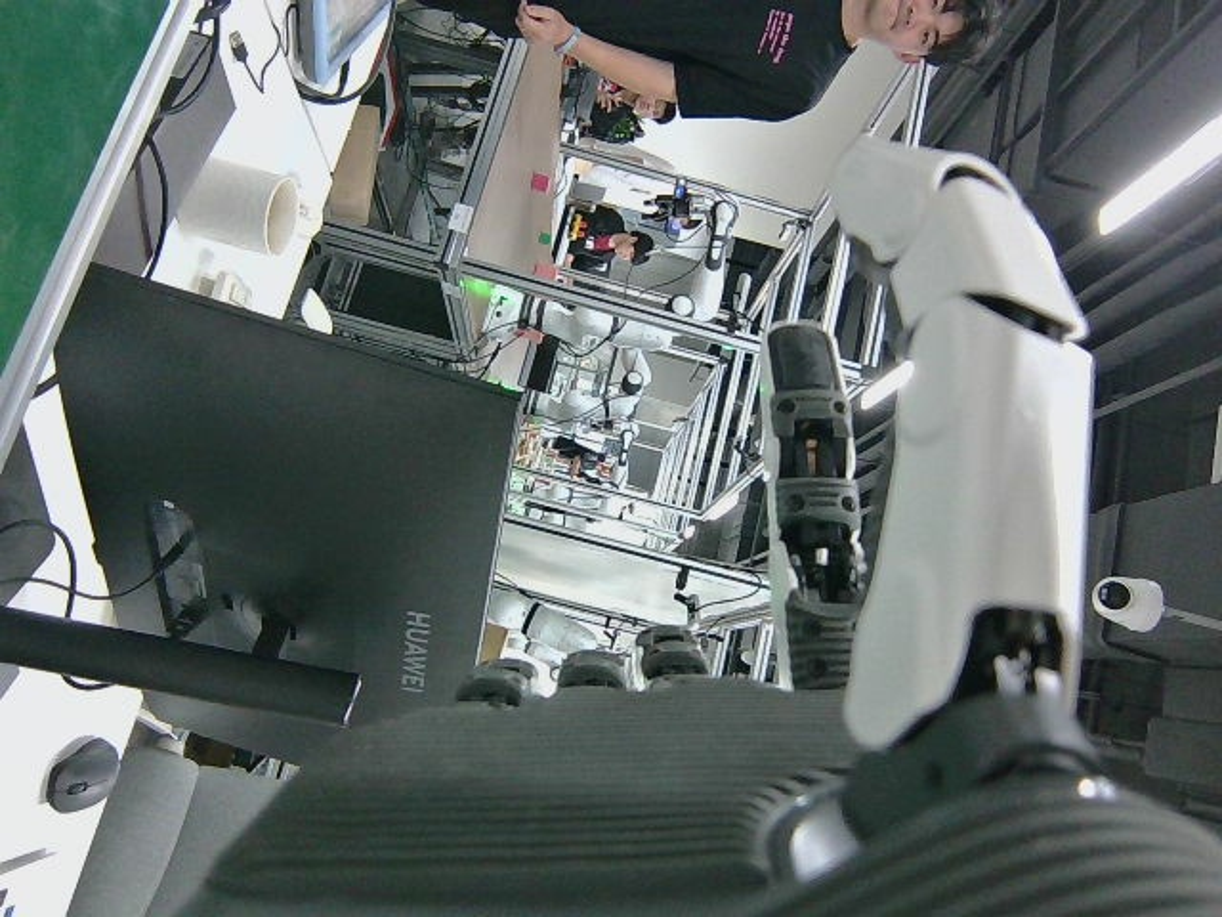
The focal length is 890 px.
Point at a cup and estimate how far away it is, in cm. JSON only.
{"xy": [239, 205], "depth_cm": 88.5}
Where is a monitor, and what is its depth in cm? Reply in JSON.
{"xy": [333, 469], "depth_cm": 60.6}
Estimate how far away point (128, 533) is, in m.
0.693
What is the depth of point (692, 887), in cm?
9.6
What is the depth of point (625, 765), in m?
0.110
